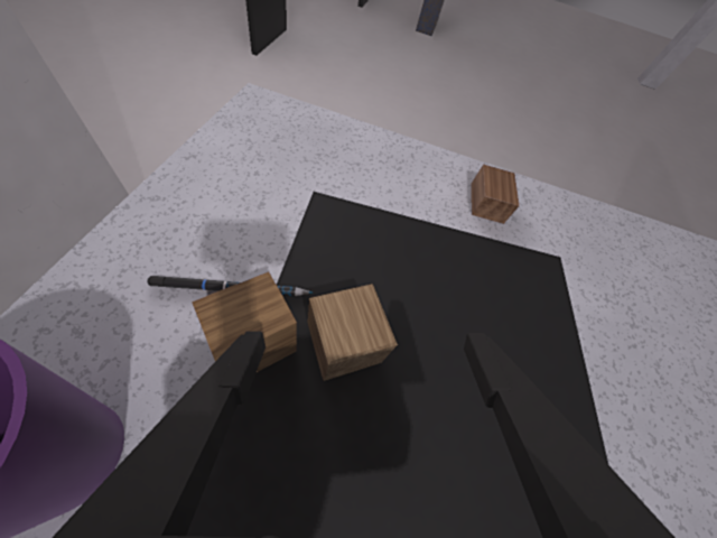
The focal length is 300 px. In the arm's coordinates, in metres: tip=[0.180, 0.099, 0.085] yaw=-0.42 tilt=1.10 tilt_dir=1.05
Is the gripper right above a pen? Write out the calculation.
Pen: pixel (212, 285)
Where the gripper would land if lowered straight down: (343, 377)
Error right in the image: about -0.090 m
Error up in the image: about 0.053 m
Image right, in the arm's axes = (cos(yaw), sin(yaw)) = (cos(-0.42), sin(-0.42)) = (0.913, -0.408)
Image up, in the arm's axes = (-sin(yaw), cos(yaw)) = (0.408, 0.913)
Move = error right * image right + error up * image up = -0.090 * (0.913, -0.408) + 0.053 * (0.408, 0.913) = (-0.061, 0.085) m
Target = tip + move = (0.180, 0.099) + (-0.061, 0.085) = (0.119, 0.184) m
Distance to move = sqrt((-0.061)^2 + 0.085^2) = 0.105 m
Lined up (within 0.02 m)? 0.105 >= 0.02, so no
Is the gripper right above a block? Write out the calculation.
Block: pixel (348, 331)
Where the gripper would land if lowered straight down: (343, 377)
Error right in the image: about -0.002 m
Error up in the image: about 0.015 m
Image right, in the arm's axes = (cos(yaw), sin(yaw)) = (cos(-0.42), sin(-0.42)) = (0.913, -0.408)
Image up, in the arm's axes = (-sin(yaw), cos(yaw)) = (0.408, 0.913)
Move = error right * image right + error up * image up = -0.002 * (0.913, -0.408) + 0.015 * (0.408, 0.913) = (0.004, 0.015) m
Target = tip + move = (0.180, 0.099) + (0.004, 0.015) = (0.184, 0.114) m
Distance to move = sqrt(0.004^2 + 0.015^2) = 0.016 m
Lined up (within 0.02 m)? 0.016 < 0.02, so yes
